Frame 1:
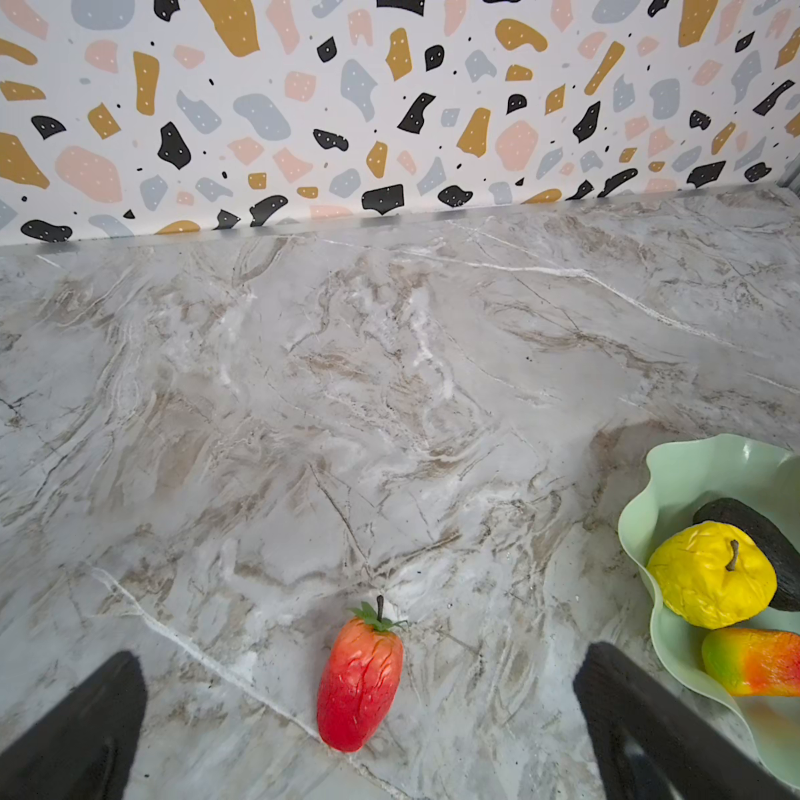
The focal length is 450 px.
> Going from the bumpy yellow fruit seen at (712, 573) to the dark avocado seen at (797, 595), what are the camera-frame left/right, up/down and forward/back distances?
7.6 centimeters right, then 2.1 centimeters down, then 1.8 centimeters forward
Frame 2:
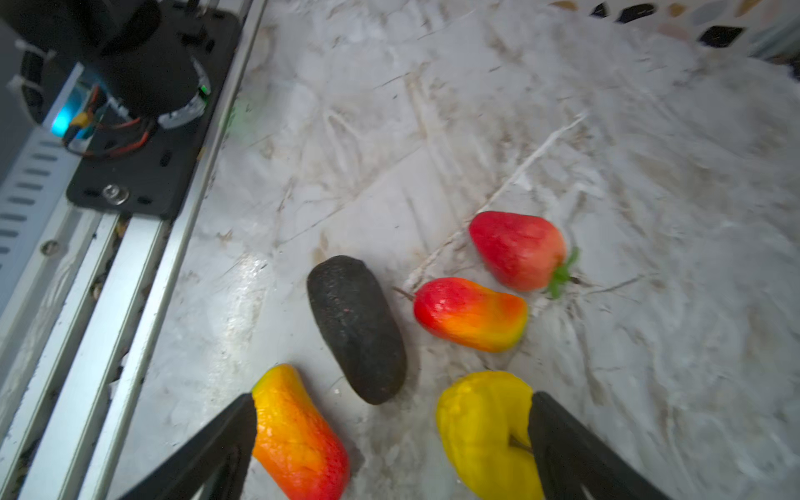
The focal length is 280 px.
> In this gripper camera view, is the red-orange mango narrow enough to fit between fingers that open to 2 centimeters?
no
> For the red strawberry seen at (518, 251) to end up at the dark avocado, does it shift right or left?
left
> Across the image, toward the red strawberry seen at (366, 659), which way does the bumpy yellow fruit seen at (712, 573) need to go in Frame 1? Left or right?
left
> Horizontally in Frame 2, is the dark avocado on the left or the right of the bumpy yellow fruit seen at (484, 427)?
left
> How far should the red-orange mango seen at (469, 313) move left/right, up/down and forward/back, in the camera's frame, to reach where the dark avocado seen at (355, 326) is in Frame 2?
7.5 centimeters left, then 0.2 centimeters down, then 2.1 centimeters back
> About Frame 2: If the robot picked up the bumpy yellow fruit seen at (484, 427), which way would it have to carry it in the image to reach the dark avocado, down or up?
up
